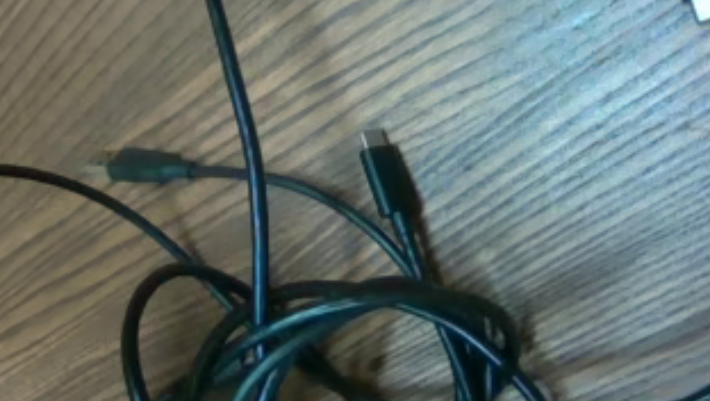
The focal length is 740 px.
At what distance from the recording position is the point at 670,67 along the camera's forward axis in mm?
211

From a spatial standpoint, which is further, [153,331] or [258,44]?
[153,331]

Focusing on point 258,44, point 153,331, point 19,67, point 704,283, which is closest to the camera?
point 704,283

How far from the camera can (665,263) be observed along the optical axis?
0.214 meters

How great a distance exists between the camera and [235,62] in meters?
0.249

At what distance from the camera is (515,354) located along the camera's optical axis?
0.229 meters

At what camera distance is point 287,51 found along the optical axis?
0.848 feet

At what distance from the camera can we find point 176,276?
28.0cm

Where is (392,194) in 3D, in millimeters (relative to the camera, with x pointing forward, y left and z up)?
(239, -11, 2)

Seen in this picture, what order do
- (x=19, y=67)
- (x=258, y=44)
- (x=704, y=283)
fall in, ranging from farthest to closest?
(x=19, y=67) > (x=258, y=44) > (x=704, y=283)

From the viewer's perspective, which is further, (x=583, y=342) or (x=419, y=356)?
(x=419, y=356)

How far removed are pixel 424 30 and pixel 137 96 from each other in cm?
12.0

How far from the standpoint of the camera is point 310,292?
25.4 cm

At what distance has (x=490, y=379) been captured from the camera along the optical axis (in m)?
0.227

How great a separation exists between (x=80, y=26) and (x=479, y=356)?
0.206 meters

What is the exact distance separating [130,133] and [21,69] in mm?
71

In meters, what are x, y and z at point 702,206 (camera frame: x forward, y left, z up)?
(0.210, -0.092, -0.001)

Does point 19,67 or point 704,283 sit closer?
point 704,283

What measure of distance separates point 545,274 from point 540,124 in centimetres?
4.4

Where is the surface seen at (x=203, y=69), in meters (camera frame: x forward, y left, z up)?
(0.273, 0.057, 0.049)

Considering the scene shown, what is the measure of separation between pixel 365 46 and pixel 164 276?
0.374ft

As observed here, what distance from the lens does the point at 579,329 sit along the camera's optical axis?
22.4 centimetres
